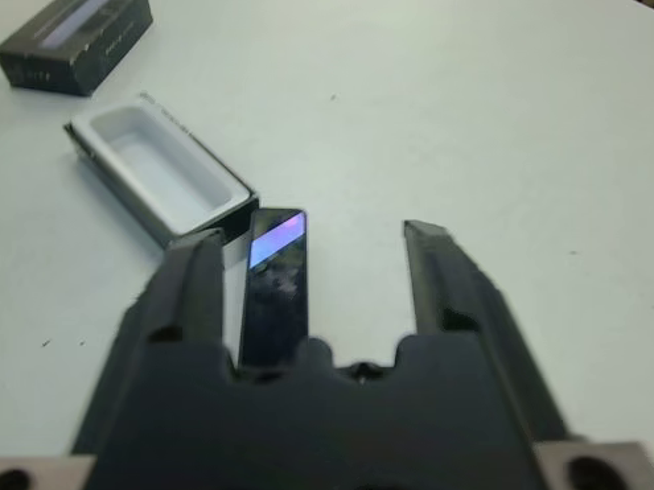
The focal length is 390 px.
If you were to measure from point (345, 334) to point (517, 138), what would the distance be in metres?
0.20

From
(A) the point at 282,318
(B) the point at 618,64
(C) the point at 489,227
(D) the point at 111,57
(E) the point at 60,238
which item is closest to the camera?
(A) the point at 282,318

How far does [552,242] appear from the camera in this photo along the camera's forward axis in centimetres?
22.4

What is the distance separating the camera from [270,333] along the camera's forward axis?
152 mm

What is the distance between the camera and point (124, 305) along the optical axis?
171 mm

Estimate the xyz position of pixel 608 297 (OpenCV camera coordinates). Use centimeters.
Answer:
(14.7, 2.8, 20.5)

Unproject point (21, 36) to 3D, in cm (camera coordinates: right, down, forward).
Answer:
(-19.5, -13.3, 24.6)

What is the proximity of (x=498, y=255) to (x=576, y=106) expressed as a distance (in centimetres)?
18.2

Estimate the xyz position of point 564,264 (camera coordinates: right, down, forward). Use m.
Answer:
(0.130, 0.011, 0.215)

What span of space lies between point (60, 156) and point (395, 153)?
0.20m

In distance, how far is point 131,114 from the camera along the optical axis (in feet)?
0.73

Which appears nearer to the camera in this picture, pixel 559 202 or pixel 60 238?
pixel 60 238

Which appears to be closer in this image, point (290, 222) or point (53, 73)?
point (290, 222)

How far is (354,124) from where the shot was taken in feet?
0.88

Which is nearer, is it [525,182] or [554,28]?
[525,182]

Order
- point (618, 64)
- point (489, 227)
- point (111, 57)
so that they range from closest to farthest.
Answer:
1. point (489, 227)
2. point (111, 57)
3. point (618, 64)

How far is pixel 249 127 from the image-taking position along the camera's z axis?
253 mm

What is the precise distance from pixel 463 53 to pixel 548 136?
0.11m

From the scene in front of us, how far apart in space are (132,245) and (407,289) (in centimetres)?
13.7

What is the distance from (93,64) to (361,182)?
192 mm

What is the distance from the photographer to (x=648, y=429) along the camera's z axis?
16.4cm

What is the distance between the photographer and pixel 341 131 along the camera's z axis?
0.860ft

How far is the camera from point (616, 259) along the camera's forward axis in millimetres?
221
